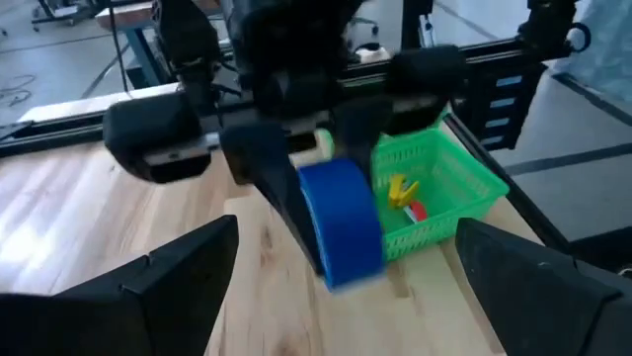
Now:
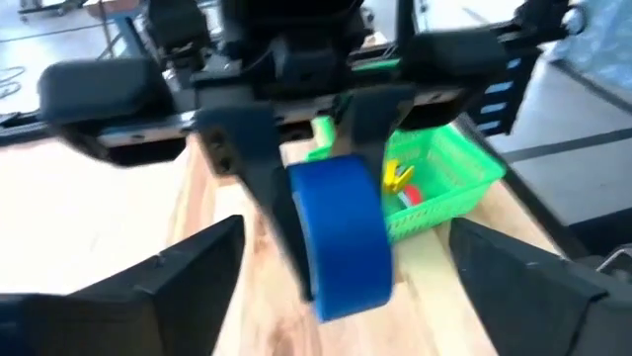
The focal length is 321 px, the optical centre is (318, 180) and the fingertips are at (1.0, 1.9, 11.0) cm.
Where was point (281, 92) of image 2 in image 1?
[287, 111]
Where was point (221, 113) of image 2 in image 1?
[240, 131]
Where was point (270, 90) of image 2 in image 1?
[277, 110]
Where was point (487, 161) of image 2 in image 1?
[490, 176]
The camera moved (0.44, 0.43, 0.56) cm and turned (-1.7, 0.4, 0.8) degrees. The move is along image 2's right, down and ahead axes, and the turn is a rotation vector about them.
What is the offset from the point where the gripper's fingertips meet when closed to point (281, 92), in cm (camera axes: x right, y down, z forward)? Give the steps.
Same point in image 1: (287, 111)
Lens distortion: small, but the shift is too small to rely on once the turn is undone
Depth ≈ 14.1 cm
Right of the camera = (x - centre x) * depth / focal length = (281 - 318) * 14.1 / 321 = -1.6 cm
Down from the camera = (y - centre y) * depth / focal length = (92 - 180) * 14.1 / 321 = -3.9 cm
From the fingertips = (right, down, depth) - fingertips = (-1.6, -3.9, 14.1) - (1.0, 1.9, 11.0) = (-2.6, -5.8, 3.1) cm
Between the fingers? no
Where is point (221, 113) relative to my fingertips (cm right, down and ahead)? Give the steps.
Same point in image 1: (240, 131)
Lens distortion: small
Corrected for the turn = (240, 131) rotated by (1.7, -0.4, -0.8) degrees = (236, 122)
Parallax in x = 236 - 221 = 15 px
Pixels from centre = 236 - 318 = -82 px
Depth = (focal length * move right - pixels from centre * move ahead) / parallax = (321 * 0.44 - (-82) * 0.56) / 15 = (141.24 - (-45.92)) / 15 = 187.16 / 15 = 12.5 cm
Right of the camera = (x - centre x) * depth / focal length = (221 - 318) * 12.5 / 321 = -3.8 cm
Down from the camera = (y - centre y) * depth / focal length = (113 - 180) * 12.5 / 321 = -2.6 cm
From the fingertips = (right, down, depth) - fingertips = (-3.8, -2.6, 12.5) - (1.0, 1.9, 11.0) = (-4.8, -4.5, 1.5) cm
Between the fingers? no
